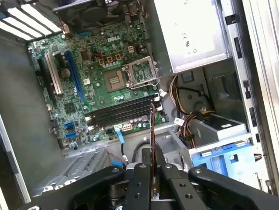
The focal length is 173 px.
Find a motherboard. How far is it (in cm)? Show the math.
Location: (87, 83)
Edges: (44, 97), (155, 68)
Size in pixels = sqrt((155 - 44)^2 + (97 - 68)^2) = 115 px
Real size ≈ 24.5 cm
Depth = focal length * real size / size in pixels = 173 * 24.5 / 115 = 36.9 cm
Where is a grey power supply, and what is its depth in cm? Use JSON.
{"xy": [192, 30], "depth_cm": 22.3}
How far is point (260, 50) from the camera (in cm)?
20.7
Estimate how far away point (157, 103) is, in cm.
35.8
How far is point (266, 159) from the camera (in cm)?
23.0
